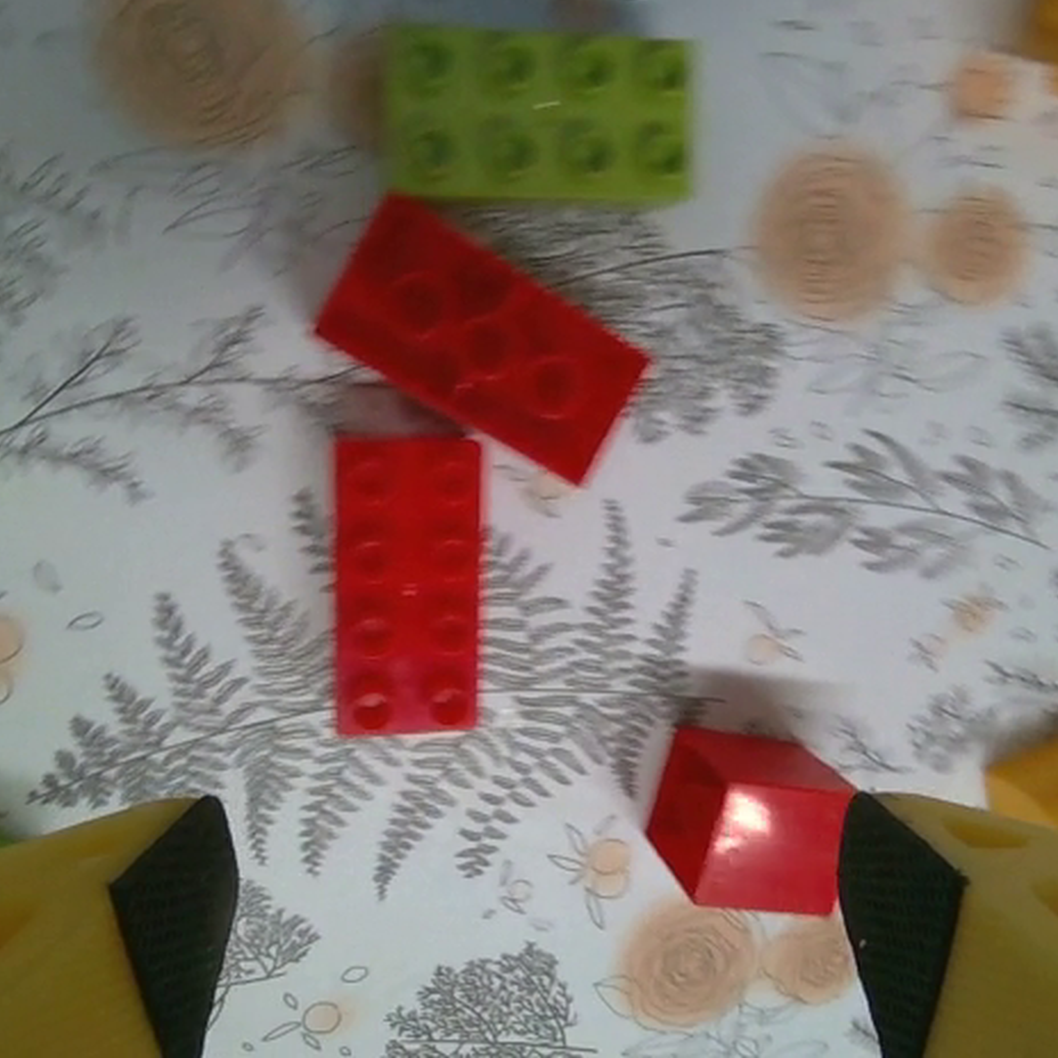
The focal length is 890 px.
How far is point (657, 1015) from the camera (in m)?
0.243
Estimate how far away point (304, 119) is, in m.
0.183
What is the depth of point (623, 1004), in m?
0.240
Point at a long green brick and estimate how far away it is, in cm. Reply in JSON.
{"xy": [564, 117], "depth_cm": 17.6}
